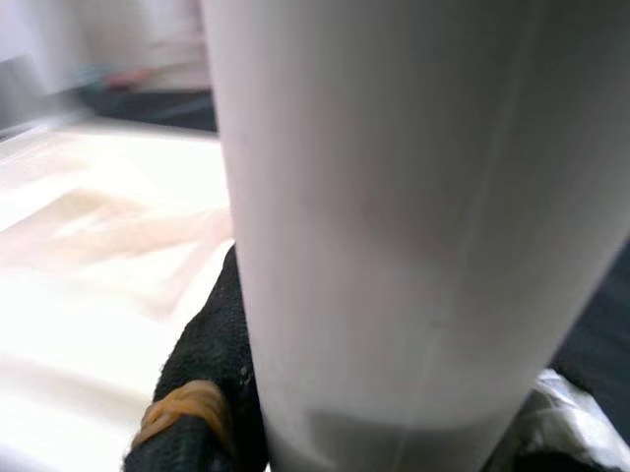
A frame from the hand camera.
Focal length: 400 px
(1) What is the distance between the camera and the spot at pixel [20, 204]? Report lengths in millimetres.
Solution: roughly 392 millimetres
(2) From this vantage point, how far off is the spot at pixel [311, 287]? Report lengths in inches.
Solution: roughly 2.3 inches
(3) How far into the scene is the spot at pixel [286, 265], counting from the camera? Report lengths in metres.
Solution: roughly 0.060 metres
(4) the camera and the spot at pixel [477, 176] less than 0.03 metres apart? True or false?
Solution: false
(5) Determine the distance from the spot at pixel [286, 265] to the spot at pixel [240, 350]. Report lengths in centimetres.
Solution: roughly 1.7 centimetres
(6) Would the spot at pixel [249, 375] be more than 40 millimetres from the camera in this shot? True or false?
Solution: true
